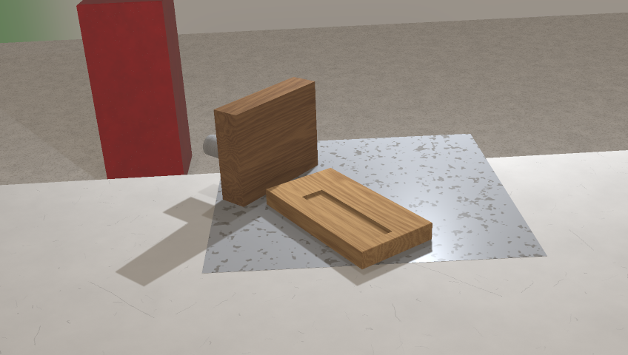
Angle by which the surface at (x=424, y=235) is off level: 90 degrees
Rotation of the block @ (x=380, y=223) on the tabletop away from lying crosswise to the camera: 55 degrees
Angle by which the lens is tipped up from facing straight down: 65 degrees
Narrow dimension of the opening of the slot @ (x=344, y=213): 2.8 cm
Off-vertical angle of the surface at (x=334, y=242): 0 degrees
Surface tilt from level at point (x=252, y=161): 90 degrees
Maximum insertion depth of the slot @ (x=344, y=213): 0.4 cm
